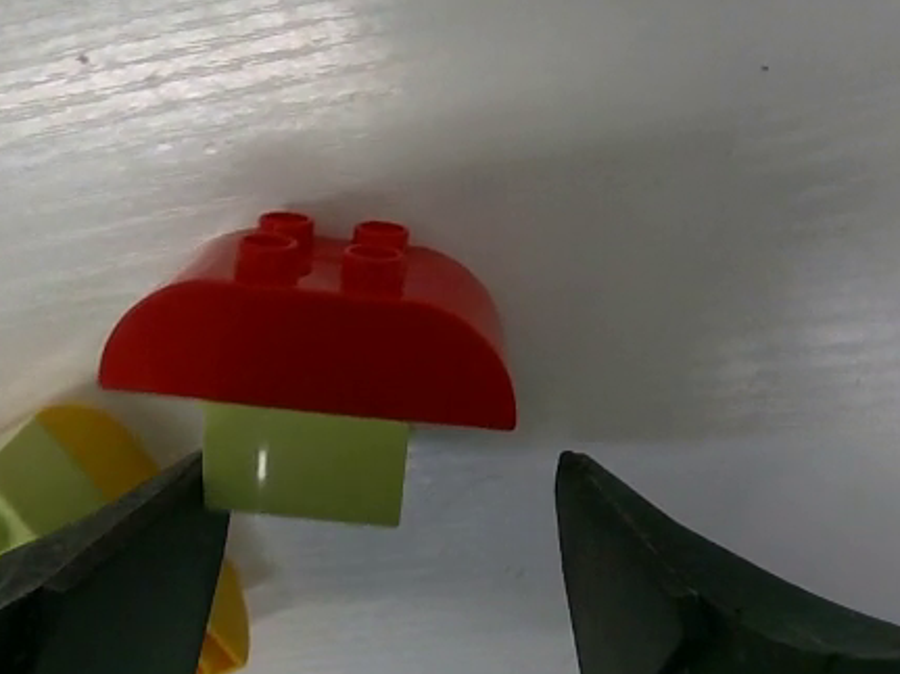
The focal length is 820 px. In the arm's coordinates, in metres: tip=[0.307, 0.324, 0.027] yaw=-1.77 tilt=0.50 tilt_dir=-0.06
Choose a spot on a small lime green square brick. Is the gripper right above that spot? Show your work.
Small lime green square brick: pixel (330, 468)
Where the gripper would land: (389, 474)
Error right in the image: about -0.006 m
Error up in the image: about 0.012 m
Image right, in the arm's axes = (cos(yaw), sin(yaw)) = (cos(-1.77), sin(-1.77)) = (-0.198, -0.980)
Image up, in the arm's axes = (-sin(yaw), cos(yaw)) = (0.980, -0.198)
Move = error right * image right + error up * image up = -0.006 * (-0.198, -0.980) + 0.012 * (0.980, -0.198) = (0.013, 0.004) m
Goal = tip + move = (0.307, 0.324) + (0.013, 0.004) = (0.320, 0.328) m
Distance to move = sqrt(0.013^2 + 0.004^2) = 0.014 m
Lined up (within 0.02 m)? 0.014 < 0.02, so yes
